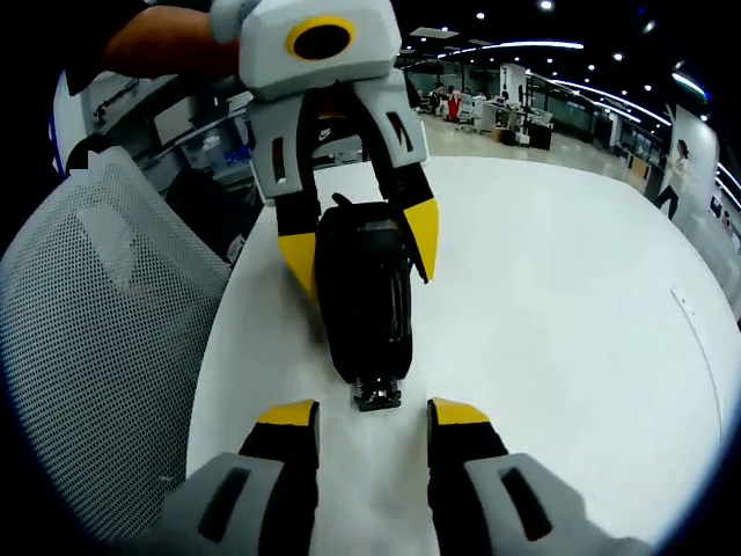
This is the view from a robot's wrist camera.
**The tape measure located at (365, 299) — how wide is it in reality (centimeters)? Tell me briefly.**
The tape measure located at (365, 299) measures 5 centimeters across.

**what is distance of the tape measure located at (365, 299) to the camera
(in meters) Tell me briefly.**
The tape measure located at (365, 299) has a depth from the camera of 0.11 meters.

